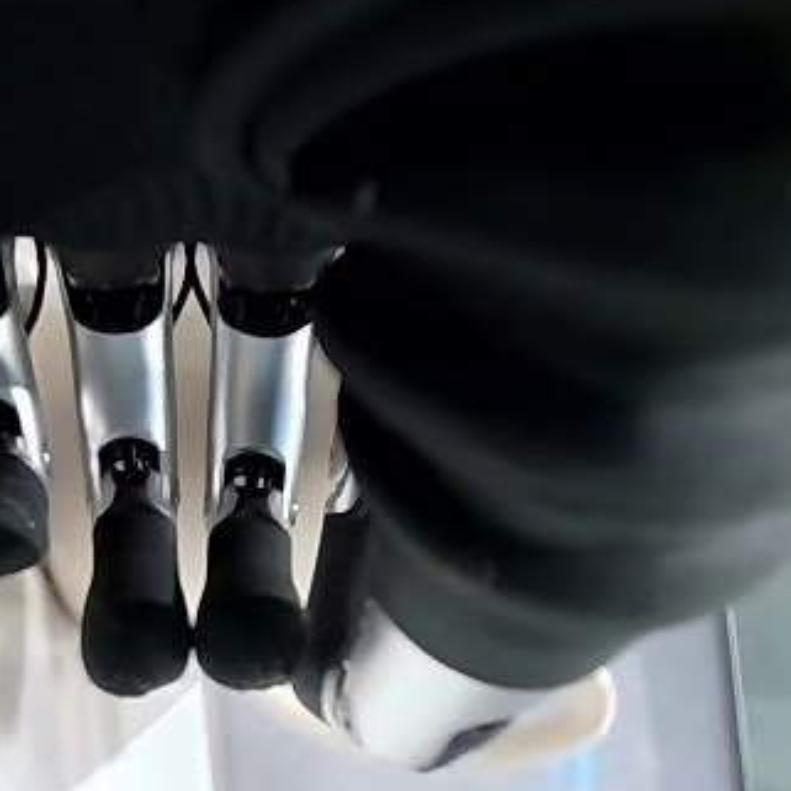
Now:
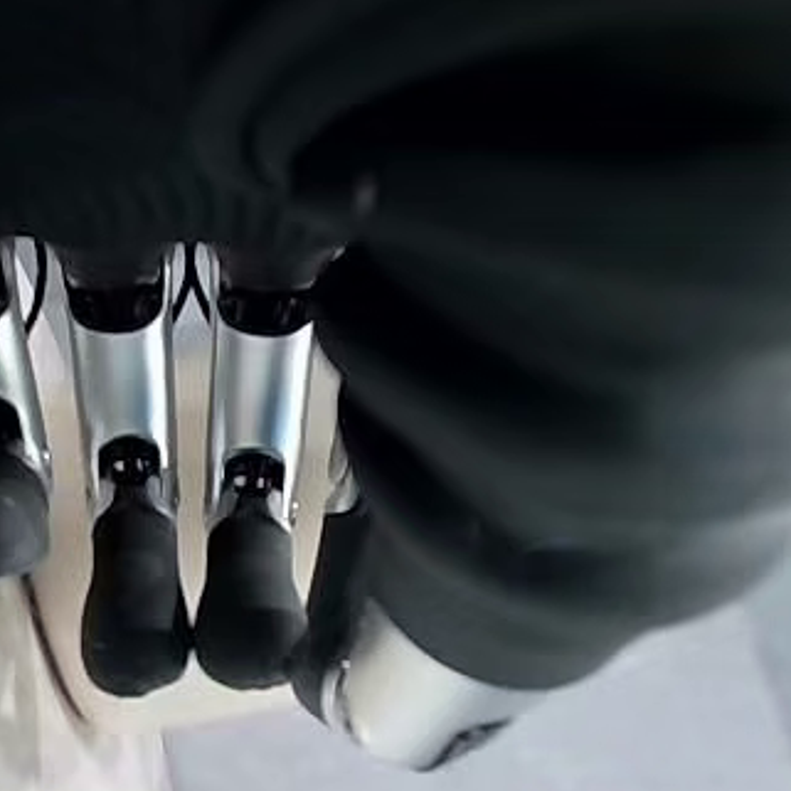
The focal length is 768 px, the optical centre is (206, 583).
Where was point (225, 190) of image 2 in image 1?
on the gripper
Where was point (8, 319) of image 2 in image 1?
on the gripper
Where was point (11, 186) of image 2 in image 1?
on the gripper
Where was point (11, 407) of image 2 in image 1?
on the gripper
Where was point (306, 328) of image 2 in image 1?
on the gripper
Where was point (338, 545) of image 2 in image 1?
on the gripper
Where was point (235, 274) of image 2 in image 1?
on the gripper
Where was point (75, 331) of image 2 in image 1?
on the gripper
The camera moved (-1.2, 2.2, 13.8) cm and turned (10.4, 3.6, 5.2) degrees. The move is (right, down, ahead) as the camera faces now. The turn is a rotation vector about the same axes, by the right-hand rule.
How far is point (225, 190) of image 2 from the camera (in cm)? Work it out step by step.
Match in image 1: it moves with the camera, so can't triangulate
Depth ~ 6.6 cm
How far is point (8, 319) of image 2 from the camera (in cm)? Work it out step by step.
Match in image 1: it moves with the camera, so can't triangulate
Depth ~ 11.2 cm
